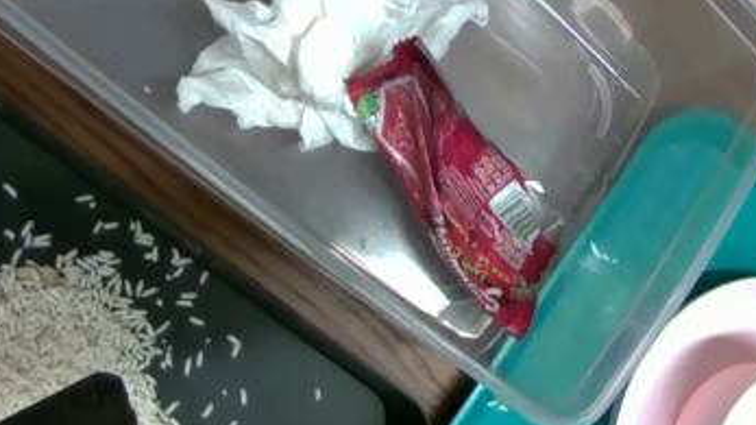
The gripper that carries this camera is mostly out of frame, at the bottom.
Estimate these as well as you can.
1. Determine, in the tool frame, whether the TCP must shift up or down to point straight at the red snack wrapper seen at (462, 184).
down
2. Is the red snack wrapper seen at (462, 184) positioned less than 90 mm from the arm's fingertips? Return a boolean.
false
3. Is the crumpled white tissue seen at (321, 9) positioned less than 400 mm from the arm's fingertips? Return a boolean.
true
